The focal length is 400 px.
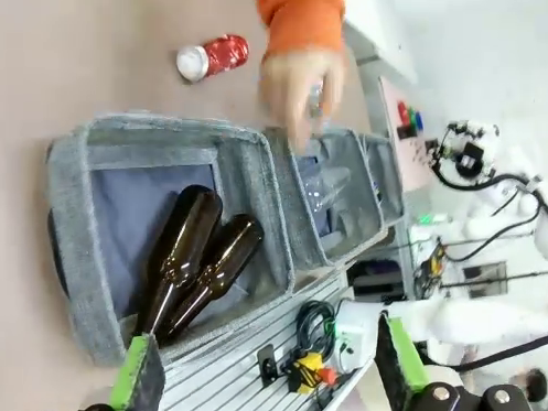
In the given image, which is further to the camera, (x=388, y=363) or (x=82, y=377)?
(x=82, y=377)

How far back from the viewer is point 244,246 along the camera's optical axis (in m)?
0.484

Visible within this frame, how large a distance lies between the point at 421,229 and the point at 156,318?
1962 millimetres

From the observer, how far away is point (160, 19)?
494 mm

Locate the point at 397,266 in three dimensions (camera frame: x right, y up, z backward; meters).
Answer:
(0.692, -0.331, -2.144)

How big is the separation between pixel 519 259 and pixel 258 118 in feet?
10.603

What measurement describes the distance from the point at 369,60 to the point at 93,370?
256.5 cm

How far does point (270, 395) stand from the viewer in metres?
0.800

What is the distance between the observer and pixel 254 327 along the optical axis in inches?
31.28

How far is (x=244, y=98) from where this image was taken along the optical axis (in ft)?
2.088

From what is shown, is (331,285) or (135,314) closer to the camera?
(135,314)

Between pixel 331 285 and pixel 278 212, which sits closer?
pixel 278 212

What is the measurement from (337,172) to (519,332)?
1.899ft

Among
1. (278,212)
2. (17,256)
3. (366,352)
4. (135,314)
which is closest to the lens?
(17,256)

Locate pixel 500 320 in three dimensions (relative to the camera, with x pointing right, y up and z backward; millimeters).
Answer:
(545, -264, -825)

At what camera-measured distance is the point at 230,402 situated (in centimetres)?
69.4

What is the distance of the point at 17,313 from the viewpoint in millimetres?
284

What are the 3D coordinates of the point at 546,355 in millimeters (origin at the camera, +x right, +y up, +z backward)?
(2724, -1417, -3107)

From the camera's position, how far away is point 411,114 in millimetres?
2431

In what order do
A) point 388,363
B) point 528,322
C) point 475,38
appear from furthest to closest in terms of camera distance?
point 475,38, point 528,322, point 388,363

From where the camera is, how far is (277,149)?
568mm

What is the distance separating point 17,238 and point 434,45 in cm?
376.5

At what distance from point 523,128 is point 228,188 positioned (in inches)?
133.96
